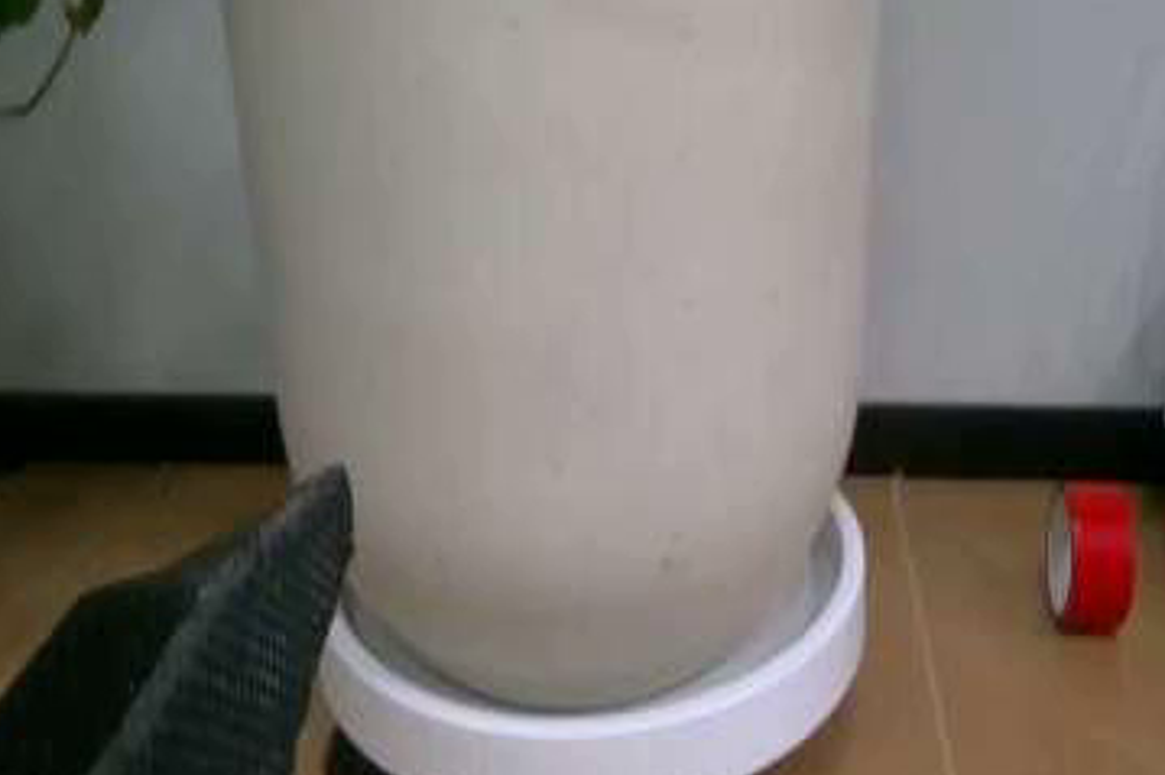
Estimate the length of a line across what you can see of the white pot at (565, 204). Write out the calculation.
Real span ~ 33.9 cm
Edge pixels: (254, 204), (864, 204)
Span in the image = 864 - 254 = 610 px
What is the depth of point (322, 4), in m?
0.497
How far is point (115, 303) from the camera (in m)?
1.111
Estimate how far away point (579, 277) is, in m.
0.514
